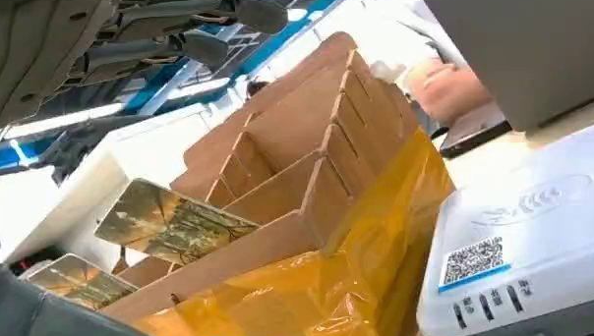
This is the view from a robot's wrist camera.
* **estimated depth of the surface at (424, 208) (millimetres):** 229
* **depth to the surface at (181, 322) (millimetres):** 208
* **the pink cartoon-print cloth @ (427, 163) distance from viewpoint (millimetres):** not found
